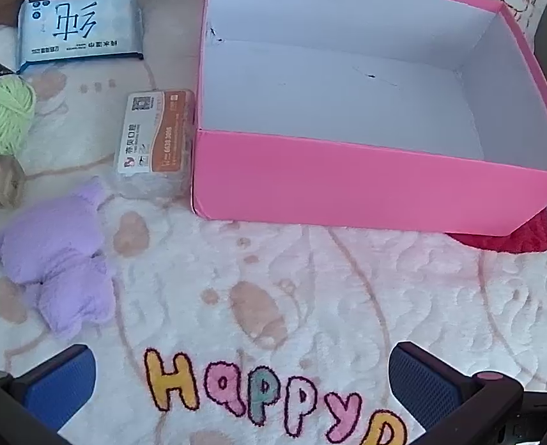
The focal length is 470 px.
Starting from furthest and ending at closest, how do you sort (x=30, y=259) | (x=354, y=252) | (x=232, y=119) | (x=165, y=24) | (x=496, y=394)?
(x=165, y=24) > (x=232, y=119) > (x=354, y=252) > (x=30, y=259) > (x=496, y=394)

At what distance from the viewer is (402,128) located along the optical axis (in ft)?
1.419

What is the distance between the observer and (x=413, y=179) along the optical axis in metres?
0.311

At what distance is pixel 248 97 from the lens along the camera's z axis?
41.9 cm

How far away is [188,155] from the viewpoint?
35.0 centimetres

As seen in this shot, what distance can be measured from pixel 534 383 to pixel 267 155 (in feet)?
0.952

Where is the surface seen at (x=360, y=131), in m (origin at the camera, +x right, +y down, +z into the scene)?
(0.079, -0.082, 0.421)

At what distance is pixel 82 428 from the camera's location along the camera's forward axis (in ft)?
0.893

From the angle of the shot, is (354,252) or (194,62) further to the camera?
(194,62)

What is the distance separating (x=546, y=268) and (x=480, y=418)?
1.273 feet

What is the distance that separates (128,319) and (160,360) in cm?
3.6

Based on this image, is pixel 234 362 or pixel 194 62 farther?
pixel 194 62

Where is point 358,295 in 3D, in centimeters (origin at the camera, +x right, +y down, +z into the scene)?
(6.5, 5.4, 35.2)

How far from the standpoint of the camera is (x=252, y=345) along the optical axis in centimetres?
32.1

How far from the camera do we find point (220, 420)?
294 mm

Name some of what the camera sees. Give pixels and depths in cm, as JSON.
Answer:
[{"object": "bear-print blanket", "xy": [259, 284], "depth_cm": 34.3}, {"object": "purple plush", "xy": [55, 260], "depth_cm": 29.2}, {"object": "pink box", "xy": [374, 183], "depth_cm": 31.6}]

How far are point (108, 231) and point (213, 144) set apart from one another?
4.92 inches

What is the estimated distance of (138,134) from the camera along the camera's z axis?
1.158 ft
